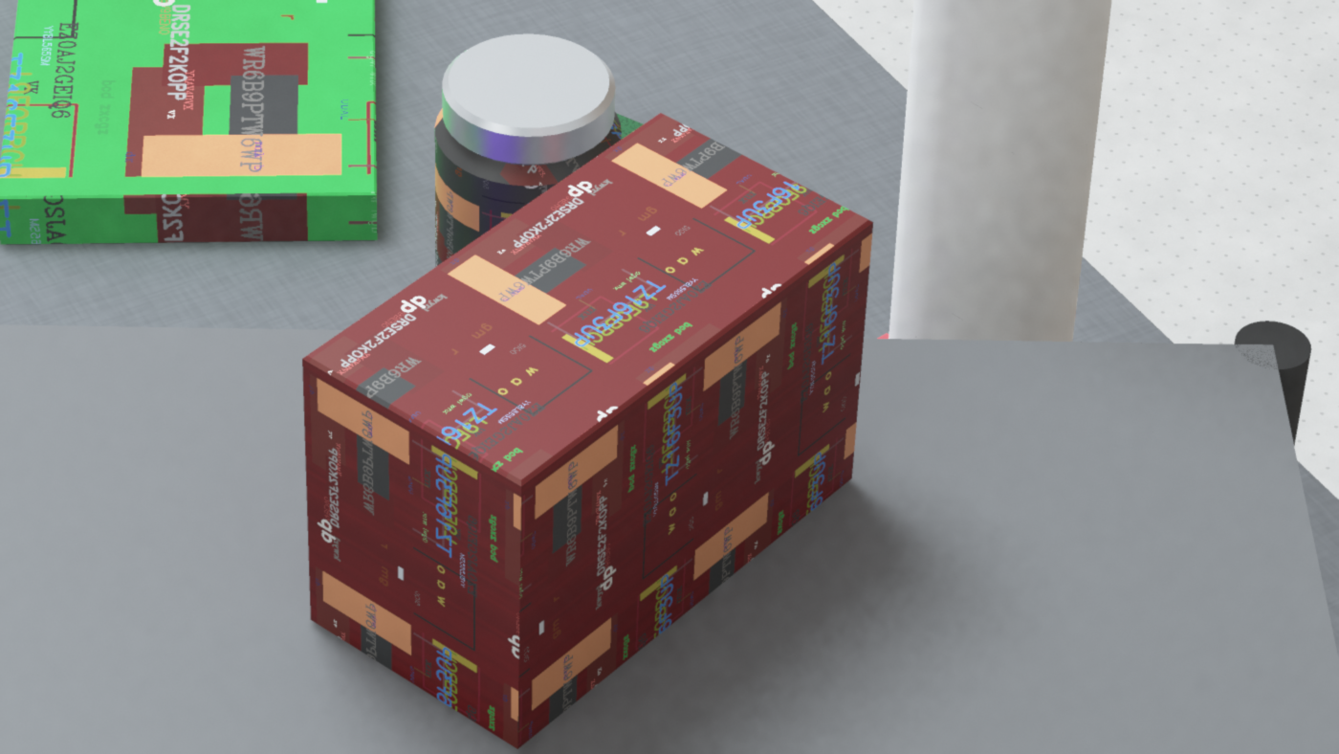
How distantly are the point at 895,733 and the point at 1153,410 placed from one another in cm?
13.2

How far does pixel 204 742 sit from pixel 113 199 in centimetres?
59.1

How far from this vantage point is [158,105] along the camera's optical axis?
1.482 metres

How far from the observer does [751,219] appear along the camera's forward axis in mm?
898

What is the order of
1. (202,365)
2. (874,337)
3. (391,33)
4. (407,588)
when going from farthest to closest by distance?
1. (391,33)
2. (874,337)
3. (202,365)
4. (407,588)

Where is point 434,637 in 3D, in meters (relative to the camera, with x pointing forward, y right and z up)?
(0.876, -0.051, -0.057)

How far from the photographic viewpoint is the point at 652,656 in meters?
0.901

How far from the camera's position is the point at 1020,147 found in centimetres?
104.4

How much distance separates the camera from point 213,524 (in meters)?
0.930

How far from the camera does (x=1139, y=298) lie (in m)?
2.537

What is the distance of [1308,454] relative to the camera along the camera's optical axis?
2425mm

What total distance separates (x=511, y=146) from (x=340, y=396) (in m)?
0.446

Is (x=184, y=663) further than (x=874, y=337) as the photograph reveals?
No

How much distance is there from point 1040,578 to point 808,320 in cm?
8.6

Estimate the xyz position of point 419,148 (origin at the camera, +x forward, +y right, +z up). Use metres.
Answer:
(1.504, -0.094, 0.086)

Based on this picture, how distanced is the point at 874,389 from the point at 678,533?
102 millimetres

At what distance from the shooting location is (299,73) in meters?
1.501

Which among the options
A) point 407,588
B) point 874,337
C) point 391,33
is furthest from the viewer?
point 391,33

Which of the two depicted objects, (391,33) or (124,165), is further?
(391,33)

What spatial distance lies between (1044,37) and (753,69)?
534 mm

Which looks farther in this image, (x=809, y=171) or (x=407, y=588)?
(x=809, y=171)

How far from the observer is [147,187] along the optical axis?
1444 millimetres

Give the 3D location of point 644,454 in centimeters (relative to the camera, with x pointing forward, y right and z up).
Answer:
(86.3, -0.5, -1.7)
